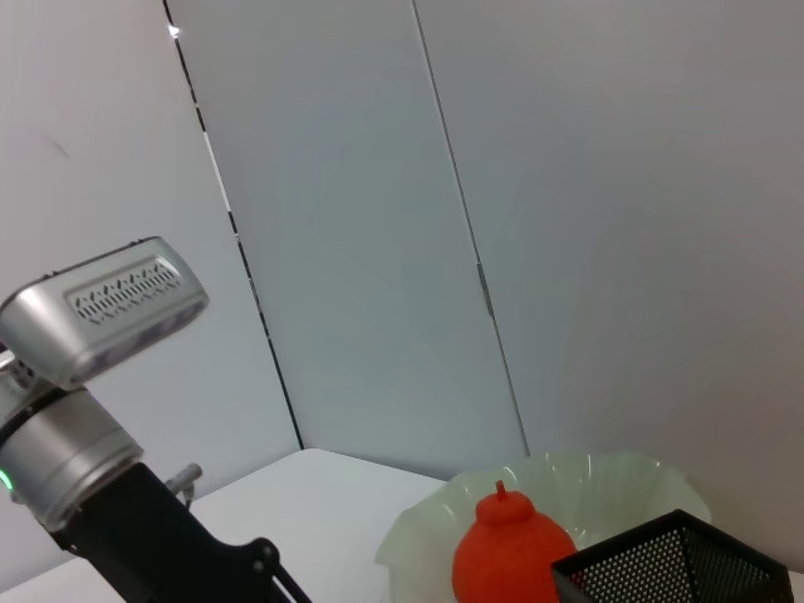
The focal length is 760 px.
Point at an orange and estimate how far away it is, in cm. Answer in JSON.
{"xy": [509, 554], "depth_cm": 47.8}
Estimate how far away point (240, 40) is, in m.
0.820
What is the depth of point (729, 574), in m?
0.333
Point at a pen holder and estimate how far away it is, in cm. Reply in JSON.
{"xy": [679, 564], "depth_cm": 35.9}
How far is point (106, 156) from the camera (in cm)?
86.1
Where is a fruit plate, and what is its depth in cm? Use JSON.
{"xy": [591, 485], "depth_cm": 58.1}
